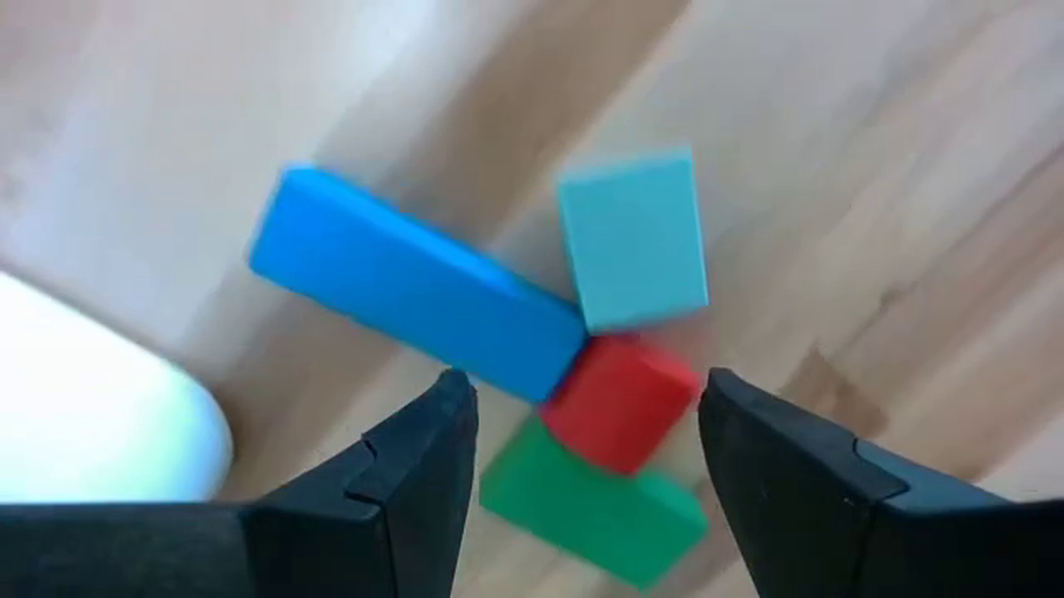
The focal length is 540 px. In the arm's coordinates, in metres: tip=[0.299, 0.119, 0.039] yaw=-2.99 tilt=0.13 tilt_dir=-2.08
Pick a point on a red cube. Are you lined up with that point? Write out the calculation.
Red cube: at (625, 392)
Where the gripper would land: (572, 361)
Gap right in the picture ≈ 0.013 m
Gap up in the picture ≈ -0.009 m
Picture right, in the arm's axes = (cos(yaw), sin(yaw)) = (cos(-2.99), sin(-2.99)) = (-0.989, -0.151)
Picture up, in the arm's axes = (-sin(yaw), cos(yaw)) = (0.151, -0.989)
Move = gap right · picture right + gap up · picture up = 0.013 · (-0.989, -0.151) + (-0.009) · (0.151, -0.989) = (-0.014, 0.007) m
Target = tip + move = (0.299, 0.119) + (-0.014, 0.007) = (0.285, 0.126) m
Length of the move = √((-0.014)² + 0.007²) = 0.016 m
Lined up (within 0.02 m)? 0.016 < 0.02, so yes
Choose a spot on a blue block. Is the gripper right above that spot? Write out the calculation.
Blue block: at (341, 249)
Where the gripper would land: (572, 361)
Gap right in the picture ≈ -0.051 m
Gap up in the picture ≈ 0.028 m
Picture right, in the arm's axes = (cos(yaw), sin(yaw)) = (cos(-2.99), sin(-2.99)) = (-0.989, -0.151)
Picture up, in the arm's axes = (-sin(yaw), cos(yaw)) = (0.151, -0.989)
Move = gap right · picture right + gap up · picture up = -0.051 · (-0.989, -0.151) + 0.028 · (0.151, -0.989) = (0.055, -0.020) m
Target = tip + move = (0.299, 0.119) + (0.055, -0.020) = (0.354, 0.099) m
Length of the move = √(0.055² + (-0.020)²) = 0.059 m
Lined up (within 0.02 m)? 0.059 ≥ 0.02, so no
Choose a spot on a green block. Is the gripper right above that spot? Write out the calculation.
Green block: at (625, 522)
Where the gripper would land: (572, 361)
Gap right in the picture ≈ 0.016 m
Gap up in the picture ≈ -0.051 m
Picture right, in the arm's axes = (cos(yaw), sin(yaw)) = (cos(-2.99), sin(-2.99)) = (-0.989, -0.151)
Picture up, in the arm's axes = (-sin(yaw), cos(yaw)) = (0.151, -0.989)
Move = gap right · picture right + gap up · picture up = 0.016 · (-0.989, -0.151) + (-0.051) · (0.151, -0.989) = (-0.024, 0.048) m
Target = tip + move = (0.299, 0.119) + (-0.024, 0.048) = (0.275, 0.167) m
Length of the move = √((-0.024)² + 0.048²) = 0.054 m
Lined up (within 0.02 m)? 0.054 ≥ 0.02, so no
